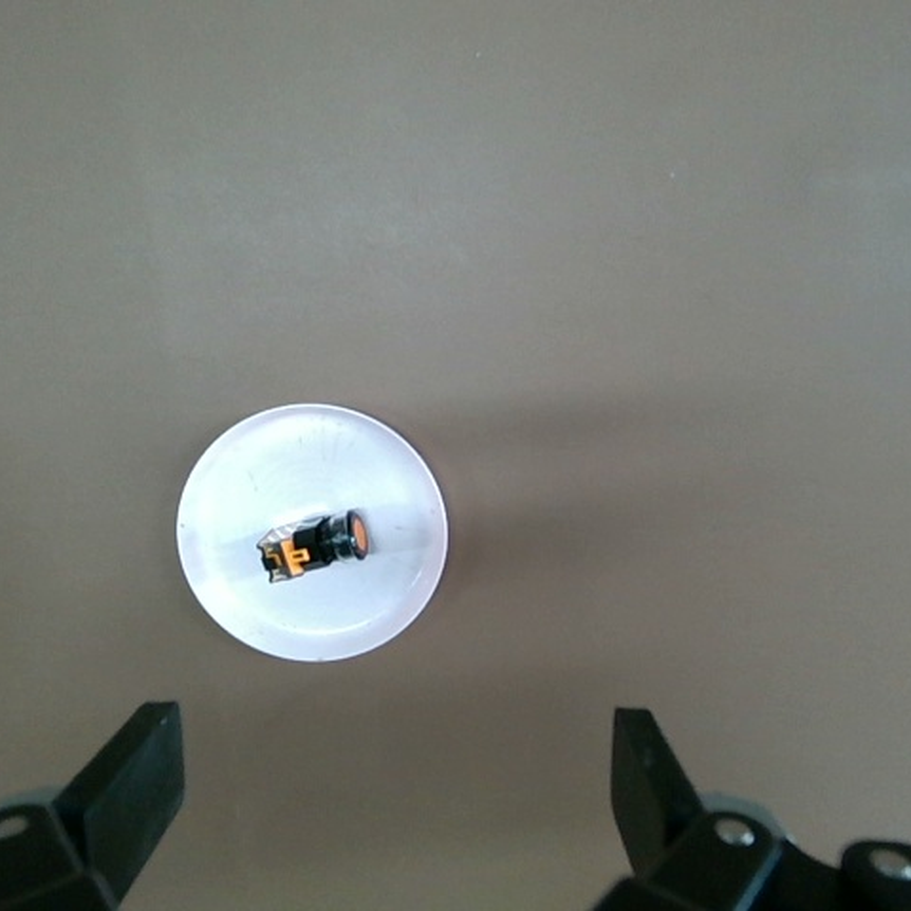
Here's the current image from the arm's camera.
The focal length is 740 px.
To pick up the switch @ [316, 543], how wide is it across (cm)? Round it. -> 3 centimeters
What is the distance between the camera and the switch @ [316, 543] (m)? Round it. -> 0.49 meters
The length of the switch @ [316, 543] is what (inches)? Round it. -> 3 inches
